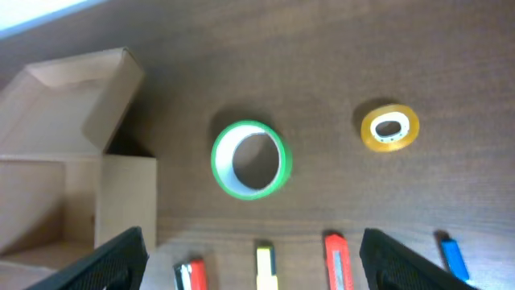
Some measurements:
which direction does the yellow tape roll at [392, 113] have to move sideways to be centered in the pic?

left

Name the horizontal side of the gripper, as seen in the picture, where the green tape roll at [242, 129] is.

left

